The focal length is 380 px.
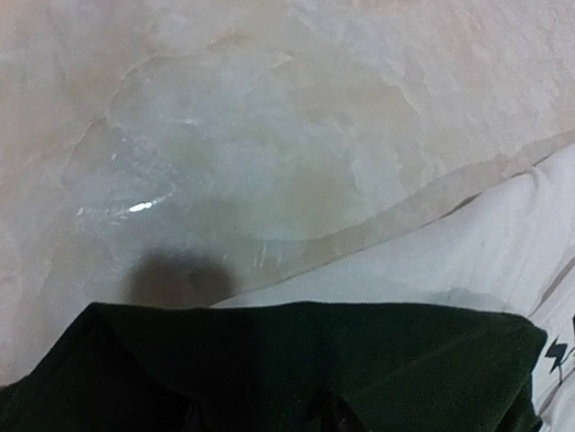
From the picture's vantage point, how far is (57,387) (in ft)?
0.29

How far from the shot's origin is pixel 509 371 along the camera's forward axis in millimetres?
132

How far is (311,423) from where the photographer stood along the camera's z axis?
96 mm

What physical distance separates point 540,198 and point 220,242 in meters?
0.15

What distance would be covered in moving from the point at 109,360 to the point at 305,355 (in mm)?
56

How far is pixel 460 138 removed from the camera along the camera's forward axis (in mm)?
175

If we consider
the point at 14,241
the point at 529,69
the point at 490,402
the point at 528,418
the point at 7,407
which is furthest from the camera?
the point at 529,69

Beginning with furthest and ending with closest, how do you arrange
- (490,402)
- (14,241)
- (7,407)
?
(490,402), (14,241), (7,407)

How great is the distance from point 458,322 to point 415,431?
0.04 m

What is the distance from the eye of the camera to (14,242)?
0.10 metres

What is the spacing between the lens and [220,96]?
13.7 cm

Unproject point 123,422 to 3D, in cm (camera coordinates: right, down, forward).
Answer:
(-4.7, 6.0, 9.1)

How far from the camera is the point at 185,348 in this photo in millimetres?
95

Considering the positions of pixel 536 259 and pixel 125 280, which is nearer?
pixel 125 280

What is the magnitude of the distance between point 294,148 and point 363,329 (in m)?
0.07

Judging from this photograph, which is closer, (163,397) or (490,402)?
(163,397)

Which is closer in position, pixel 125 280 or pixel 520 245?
pixel 125 280

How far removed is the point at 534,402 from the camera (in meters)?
0.17

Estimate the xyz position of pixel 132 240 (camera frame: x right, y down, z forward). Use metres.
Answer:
(-0.052, 0.008, 0.119)

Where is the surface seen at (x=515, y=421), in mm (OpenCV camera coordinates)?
(117, 102, 147)

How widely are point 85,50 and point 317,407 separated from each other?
14.9 cm

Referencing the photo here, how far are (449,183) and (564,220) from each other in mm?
92

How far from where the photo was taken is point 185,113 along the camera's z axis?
132 mm
